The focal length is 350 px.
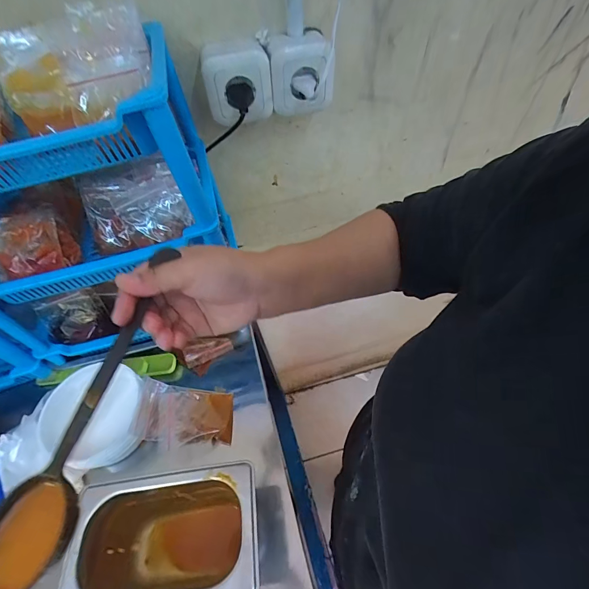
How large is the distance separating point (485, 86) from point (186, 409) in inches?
27.92

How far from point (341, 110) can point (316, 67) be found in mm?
97

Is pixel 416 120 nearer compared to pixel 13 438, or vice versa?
pixel 13 438

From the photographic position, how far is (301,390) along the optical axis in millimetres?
1320

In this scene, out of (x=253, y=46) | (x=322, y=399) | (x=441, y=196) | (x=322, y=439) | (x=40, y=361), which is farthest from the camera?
(x=322, y=399)

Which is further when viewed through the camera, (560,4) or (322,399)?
(322,399)

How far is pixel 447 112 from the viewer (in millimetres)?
623

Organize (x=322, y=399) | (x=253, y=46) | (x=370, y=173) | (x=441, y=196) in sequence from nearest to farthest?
1. (x=441, y=196)
2. (x=253, y=46)
3. (x=370, y=173)
4. (x=322, y=399)

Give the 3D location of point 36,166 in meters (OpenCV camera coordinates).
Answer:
(-0.231, -0.114, 0.311)

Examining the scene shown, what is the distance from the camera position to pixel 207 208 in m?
0.375

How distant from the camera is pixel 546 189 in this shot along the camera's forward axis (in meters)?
0.210

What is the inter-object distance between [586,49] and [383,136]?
36.3 centimetres

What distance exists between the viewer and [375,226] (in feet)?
1.123

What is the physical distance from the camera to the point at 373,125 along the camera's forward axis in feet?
1.820

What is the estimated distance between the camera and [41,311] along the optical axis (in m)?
0.485

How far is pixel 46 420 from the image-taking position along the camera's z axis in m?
0.449

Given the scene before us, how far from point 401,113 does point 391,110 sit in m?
0.022

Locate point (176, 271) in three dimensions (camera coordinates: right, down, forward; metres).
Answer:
(-0.085, -0.017, 0.251)

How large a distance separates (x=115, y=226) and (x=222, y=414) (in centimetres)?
28.5

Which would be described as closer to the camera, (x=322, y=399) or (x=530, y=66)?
(x=530, y=66)

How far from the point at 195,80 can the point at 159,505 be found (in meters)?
0.530

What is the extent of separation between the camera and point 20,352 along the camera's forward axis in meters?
0.469

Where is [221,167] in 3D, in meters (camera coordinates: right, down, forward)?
(-0.115, -0.201, 0.550)
